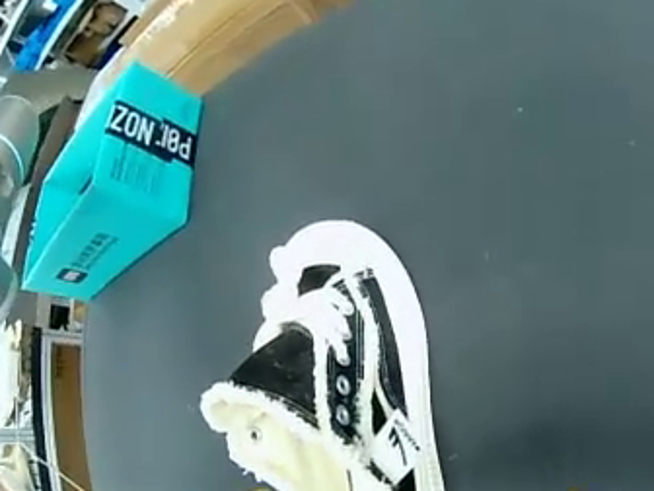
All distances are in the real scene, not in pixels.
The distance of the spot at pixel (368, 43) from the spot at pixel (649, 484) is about 47.9 cm.
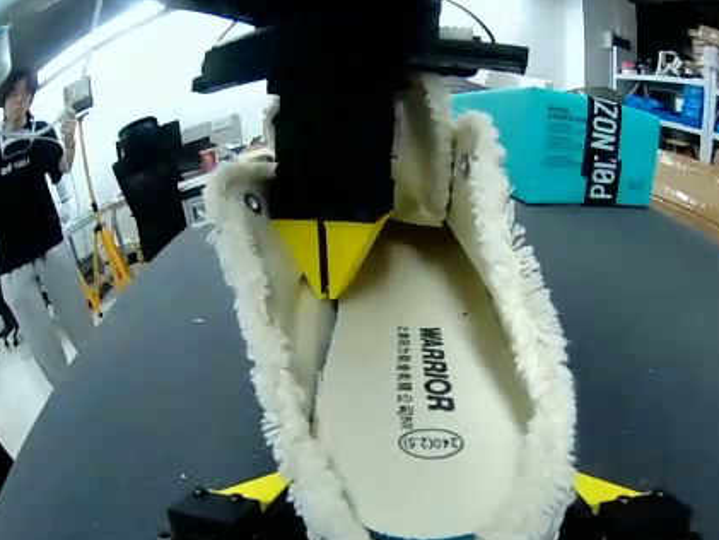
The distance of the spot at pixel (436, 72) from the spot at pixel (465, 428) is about 12.0 cm.
